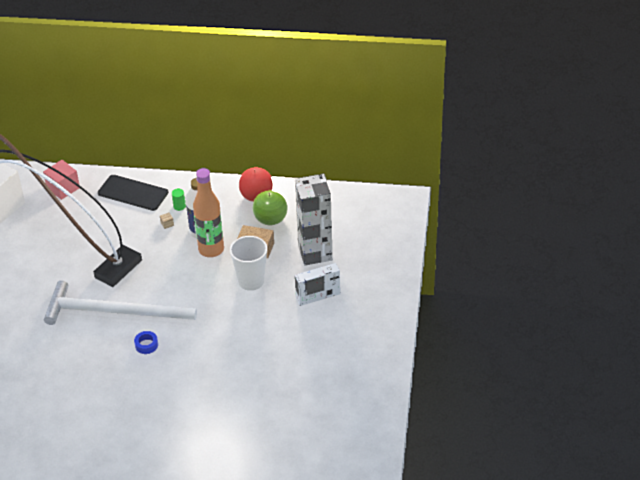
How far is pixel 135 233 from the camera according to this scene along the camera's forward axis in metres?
3.256

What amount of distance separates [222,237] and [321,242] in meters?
0.231

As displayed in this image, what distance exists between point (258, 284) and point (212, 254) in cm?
14.9

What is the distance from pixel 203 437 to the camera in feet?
9.280

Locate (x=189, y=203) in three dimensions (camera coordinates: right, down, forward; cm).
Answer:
(-29.5, -8.2, 316.8)

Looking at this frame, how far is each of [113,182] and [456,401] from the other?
1.114 meters

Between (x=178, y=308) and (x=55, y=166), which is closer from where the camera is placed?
(x=178, y=308)

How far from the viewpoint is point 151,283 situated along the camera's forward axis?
3.139 m

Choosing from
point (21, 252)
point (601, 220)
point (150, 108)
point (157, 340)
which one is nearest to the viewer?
point (157, 340)

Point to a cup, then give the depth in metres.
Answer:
[249, 261], 3.037 metres

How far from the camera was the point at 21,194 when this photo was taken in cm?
331.2

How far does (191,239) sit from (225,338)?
320 millimetres

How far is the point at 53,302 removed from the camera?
306.9 cm

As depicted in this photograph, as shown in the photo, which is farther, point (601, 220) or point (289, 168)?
point (601, 220)

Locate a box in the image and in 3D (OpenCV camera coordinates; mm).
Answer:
(314, 219), at (-12, -45, 3073)

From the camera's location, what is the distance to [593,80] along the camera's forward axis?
475.0 cm

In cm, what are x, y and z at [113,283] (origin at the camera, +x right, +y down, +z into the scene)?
(-46.0, 9.7, 312.5)

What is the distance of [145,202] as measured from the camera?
3.318 metres

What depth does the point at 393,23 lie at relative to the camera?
501.0cm
